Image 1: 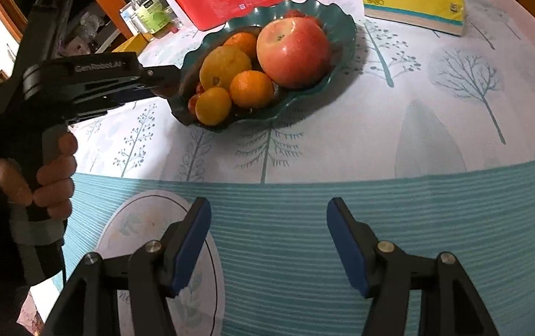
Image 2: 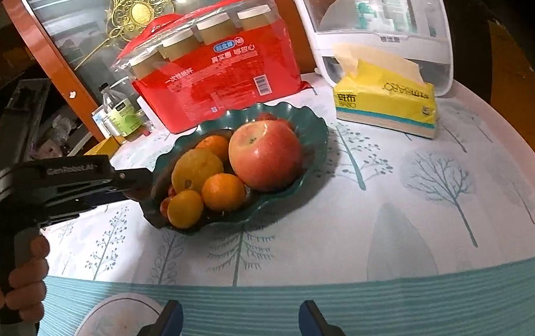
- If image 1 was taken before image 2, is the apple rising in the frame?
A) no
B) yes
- A
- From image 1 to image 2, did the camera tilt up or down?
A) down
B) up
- B
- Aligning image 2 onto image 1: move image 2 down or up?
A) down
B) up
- B
